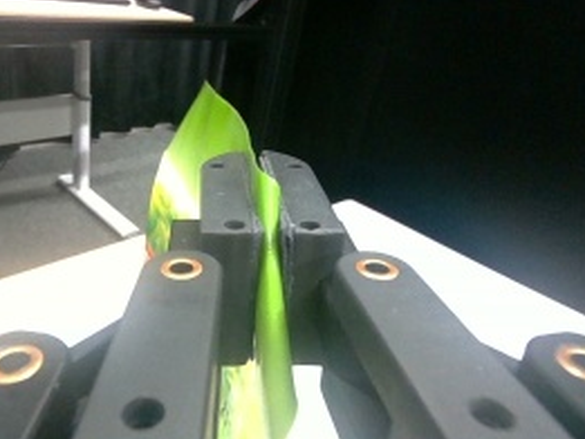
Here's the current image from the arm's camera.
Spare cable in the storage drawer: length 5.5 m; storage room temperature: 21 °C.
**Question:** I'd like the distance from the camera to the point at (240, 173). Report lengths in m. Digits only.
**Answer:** 0.11

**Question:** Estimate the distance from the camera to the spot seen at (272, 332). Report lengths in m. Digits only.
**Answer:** 0.08

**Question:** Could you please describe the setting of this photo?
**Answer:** It appears to be an indoor room with a grey floor, dark curtains and a table in the background.

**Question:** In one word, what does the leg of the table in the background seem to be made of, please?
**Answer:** Metal

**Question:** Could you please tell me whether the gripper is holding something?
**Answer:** Yes, the gripper is holding something between its fingers.

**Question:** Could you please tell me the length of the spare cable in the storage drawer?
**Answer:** 5.5 m

